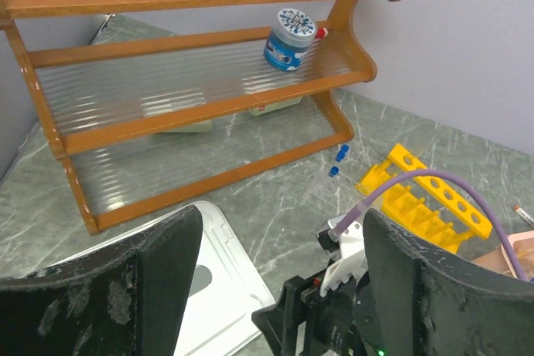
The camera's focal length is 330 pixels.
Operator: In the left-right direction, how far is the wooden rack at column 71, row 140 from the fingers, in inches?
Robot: 9.2 to the left
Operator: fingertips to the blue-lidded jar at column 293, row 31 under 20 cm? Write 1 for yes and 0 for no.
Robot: 0
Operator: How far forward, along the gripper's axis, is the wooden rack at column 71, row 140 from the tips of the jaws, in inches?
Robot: 6.5
